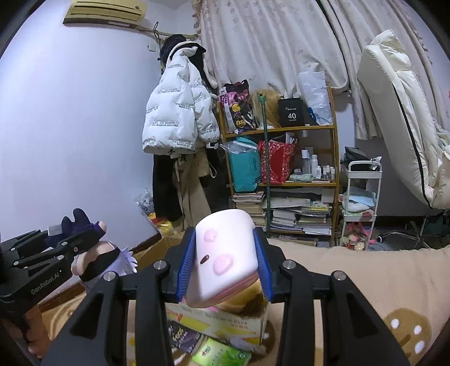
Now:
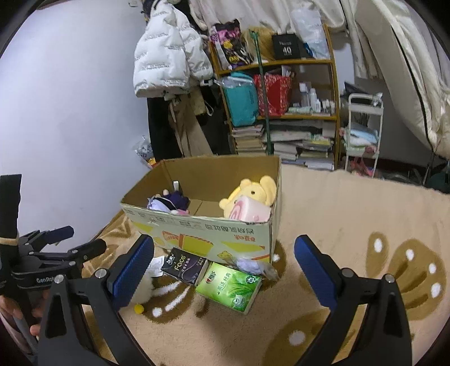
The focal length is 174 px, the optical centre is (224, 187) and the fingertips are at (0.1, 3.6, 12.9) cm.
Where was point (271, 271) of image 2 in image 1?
[260, 348]
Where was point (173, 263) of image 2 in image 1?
[171, 333]
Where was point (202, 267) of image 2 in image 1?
[198, 340]
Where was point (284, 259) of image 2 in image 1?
[273, 336]
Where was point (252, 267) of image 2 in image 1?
[243, 345]
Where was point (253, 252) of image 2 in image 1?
[245, 334]
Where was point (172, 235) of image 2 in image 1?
[172, 312]
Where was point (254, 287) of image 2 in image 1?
[244, 360]
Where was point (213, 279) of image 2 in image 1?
[208, 352]
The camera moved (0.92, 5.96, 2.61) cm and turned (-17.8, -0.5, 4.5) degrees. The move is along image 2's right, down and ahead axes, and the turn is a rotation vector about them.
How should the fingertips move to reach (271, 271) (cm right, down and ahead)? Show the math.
In image 1: (260, 348)
Lens distortion: too large to triangulate
Estimated depth ≈ 21.2 cm
Right of the camera ≈ 6.5 cm
Down from the camera ≈ 11.5 cm
From the fingertips = (right, down, depth) − fingertips = (6.5, 11.5, 21.2) − (0.1, 3.6, 12.9) = (6.4, 7.9, 8.3) cm
Is that point where the fingertips would close? no
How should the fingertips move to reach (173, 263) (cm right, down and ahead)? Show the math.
In image 1: (171, 333)
Lens distortion: too large to triangulate
Estimated depth ≈ 24.7 cm
Right of the camera ≈ -8.0 cm
Down from the camera ≈ 12.0 cm
From the fingertips = (right, down, depth) − fingertips = (-8.0, 12.0, 24.7) − (0.1, 3.6, 12.9) = (-8.1, 8.4, 11.8) cm
Is that point where the fingertips would close? no
